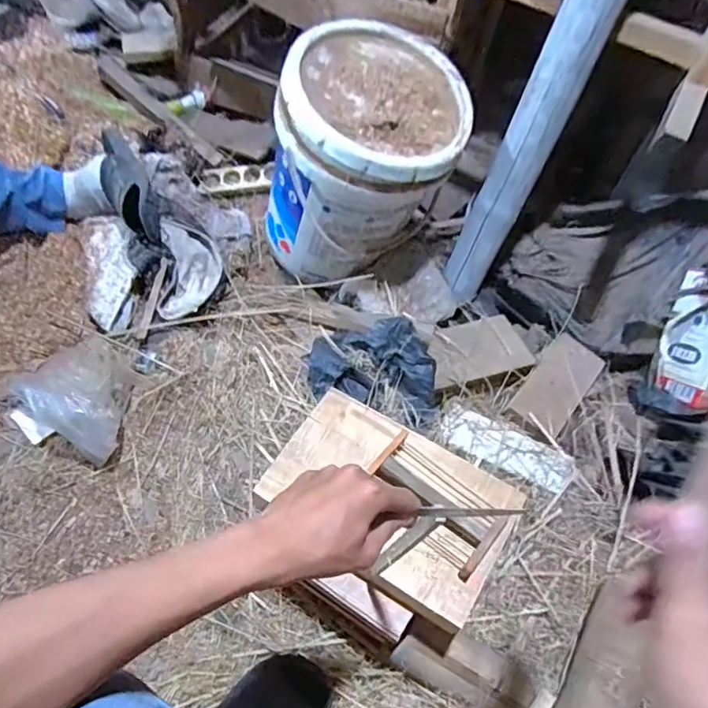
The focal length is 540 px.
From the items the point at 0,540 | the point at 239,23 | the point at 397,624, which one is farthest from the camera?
the point at 239,23

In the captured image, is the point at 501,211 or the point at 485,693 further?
the point at 501,211

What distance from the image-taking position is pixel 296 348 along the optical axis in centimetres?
99.7

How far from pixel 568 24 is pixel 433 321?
45.2 cm

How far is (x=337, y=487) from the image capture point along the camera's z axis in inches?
14.20

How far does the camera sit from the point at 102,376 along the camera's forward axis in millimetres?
759

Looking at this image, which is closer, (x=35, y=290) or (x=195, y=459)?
(x=195, y=459)

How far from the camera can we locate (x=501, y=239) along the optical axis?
1.047m

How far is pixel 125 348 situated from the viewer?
880 mm

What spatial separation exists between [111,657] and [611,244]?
112.9 centimetres

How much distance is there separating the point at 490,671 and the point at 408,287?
2.210 ft

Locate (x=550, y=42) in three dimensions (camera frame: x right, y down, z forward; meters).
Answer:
(0.265, -0.422, 0.887)

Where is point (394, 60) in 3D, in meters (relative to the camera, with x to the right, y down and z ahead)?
(0.053, -0.449, 0.952)

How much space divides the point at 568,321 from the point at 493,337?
0.528 ft

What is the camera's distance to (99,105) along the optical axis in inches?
46.76

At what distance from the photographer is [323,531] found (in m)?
0.336

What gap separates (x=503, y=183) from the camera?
3.217 feet

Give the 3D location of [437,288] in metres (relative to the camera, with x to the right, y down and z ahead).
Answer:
(0.151, -0.110, 1.083)

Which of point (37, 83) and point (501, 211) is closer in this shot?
point (501, 211)

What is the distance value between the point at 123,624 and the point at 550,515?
750mm

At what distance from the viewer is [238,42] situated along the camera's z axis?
1.379 m

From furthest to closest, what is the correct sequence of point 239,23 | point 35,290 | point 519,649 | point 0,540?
point 239,23
point 35,290
point 519,649
point 0,540

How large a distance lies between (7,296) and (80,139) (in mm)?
379
